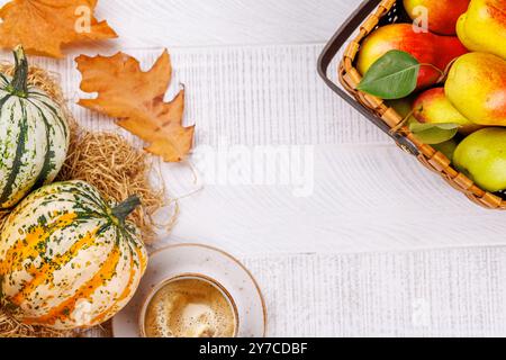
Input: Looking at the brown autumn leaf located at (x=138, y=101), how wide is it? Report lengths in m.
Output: 0.073
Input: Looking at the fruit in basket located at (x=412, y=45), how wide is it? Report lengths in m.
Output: 0.051
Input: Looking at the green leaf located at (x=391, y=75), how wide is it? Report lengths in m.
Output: 0.036
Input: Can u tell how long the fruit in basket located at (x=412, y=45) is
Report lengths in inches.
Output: 3.3
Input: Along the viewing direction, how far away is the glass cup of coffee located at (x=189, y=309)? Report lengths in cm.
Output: 95.3
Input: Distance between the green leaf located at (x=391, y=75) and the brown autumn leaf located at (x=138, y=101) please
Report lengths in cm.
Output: 23.9
